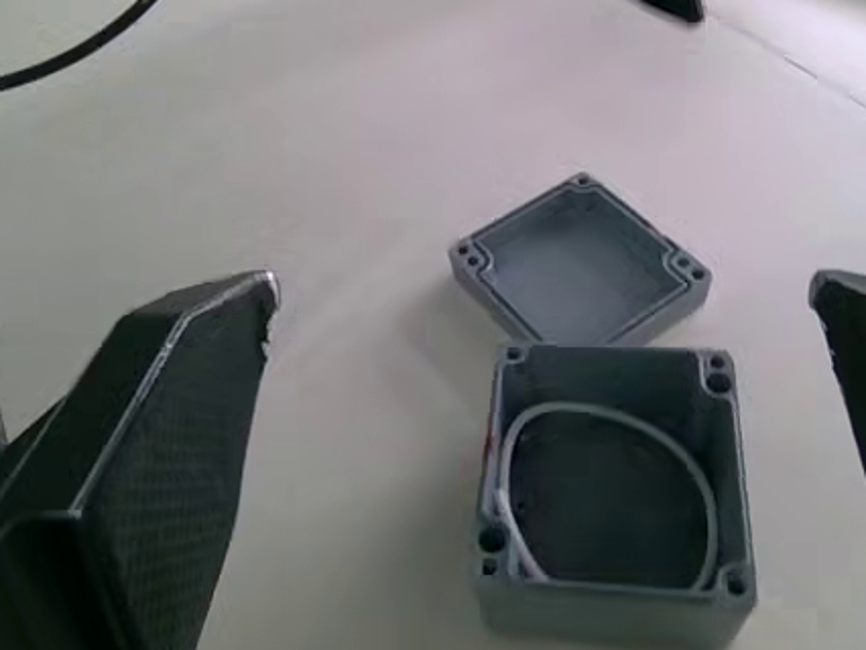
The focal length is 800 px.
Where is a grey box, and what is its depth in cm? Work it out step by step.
Location: (679, 391)
Opposite edges: (480, 492), (746, 503)
Size in the image = √((746 − 480)² + (503 − 492)²) = 266 px
Physical size ≈ 6.9 cm
Distance = focal length × physical size / size in the image = 800 × 6.9 / 266 = 20.8 cm
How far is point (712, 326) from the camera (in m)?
0.284
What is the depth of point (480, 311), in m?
0.296
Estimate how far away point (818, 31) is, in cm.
41.5
